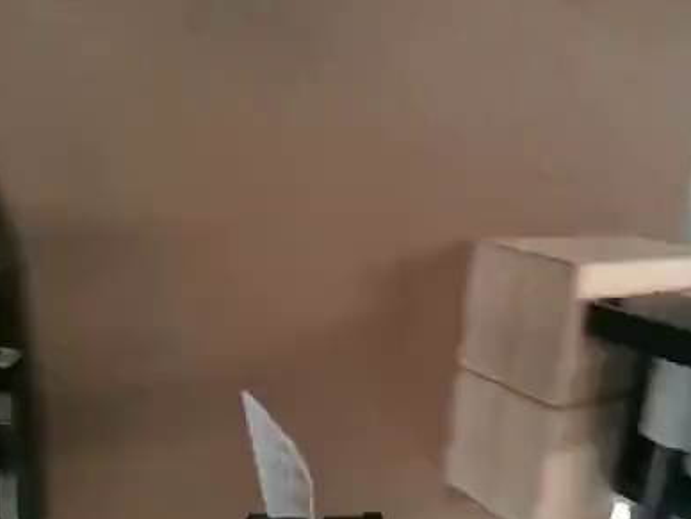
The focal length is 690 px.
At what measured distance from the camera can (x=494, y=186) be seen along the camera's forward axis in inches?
20.37

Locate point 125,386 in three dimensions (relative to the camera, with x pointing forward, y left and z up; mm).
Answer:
(381, 123, -71)

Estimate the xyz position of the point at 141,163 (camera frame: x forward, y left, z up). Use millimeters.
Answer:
(366, 105, 49)

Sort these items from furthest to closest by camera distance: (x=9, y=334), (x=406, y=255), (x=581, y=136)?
(x=581, y=136), (x=406, y=255), (x=9, y=334)

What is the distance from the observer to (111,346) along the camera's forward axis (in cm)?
37.2

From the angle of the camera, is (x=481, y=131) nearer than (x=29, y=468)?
No

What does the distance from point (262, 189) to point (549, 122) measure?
0.251 meters

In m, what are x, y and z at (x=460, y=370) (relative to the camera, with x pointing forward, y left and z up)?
(0.529, -0.089, -0.086)

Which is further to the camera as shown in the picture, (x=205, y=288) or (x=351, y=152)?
(x=351, y=152)

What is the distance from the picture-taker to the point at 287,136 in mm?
411

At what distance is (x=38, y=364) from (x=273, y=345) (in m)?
0.138

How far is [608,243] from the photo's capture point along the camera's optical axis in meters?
0.556

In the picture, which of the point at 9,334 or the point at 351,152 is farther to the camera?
the point at 351,152

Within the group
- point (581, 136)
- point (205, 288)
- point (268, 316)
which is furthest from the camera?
point (581, 136)

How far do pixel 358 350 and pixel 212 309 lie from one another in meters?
0.116

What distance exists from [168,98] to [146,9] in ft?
0.140

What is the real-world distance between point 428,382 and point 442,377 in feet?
0.047

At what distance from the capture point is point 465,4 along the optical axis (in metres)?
0.471

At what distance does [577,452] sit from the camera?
47.8 cm

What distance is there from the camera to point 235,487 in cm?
43.6

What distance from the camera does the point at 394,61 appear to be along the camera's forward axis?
44.6 centimetres

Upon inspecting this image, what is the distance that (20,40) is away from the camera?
0.325m

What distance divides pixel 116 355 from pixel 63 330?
32mm
